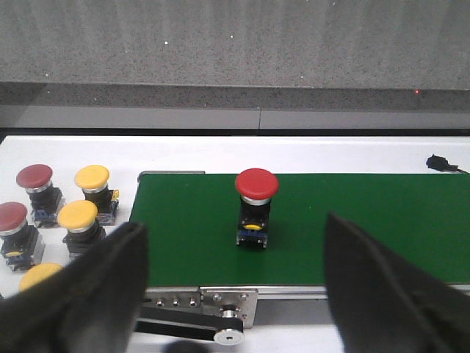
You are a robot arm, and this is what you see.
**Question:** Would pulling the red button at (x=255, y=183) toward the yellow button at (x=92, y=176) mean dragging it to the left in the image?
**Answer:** yes

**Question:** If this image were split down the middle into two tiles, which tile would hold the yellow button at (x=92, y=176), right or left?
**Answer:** left

